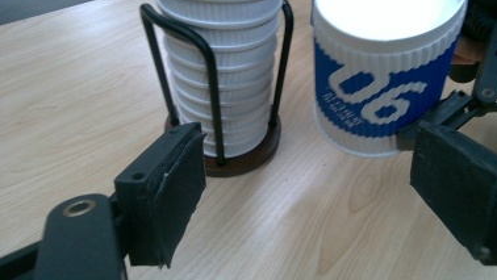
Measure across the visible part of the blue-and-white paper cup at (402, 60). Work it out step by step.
Physical span ≈ 6.0 cm
Edge pixels: (316, 60), (450, 60)
Span in pixels = 450 - 316 = 134 px
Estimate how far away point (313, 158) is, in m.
0.267
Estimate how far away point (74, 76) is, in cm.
30.6
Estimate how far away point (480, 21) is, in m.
0.157
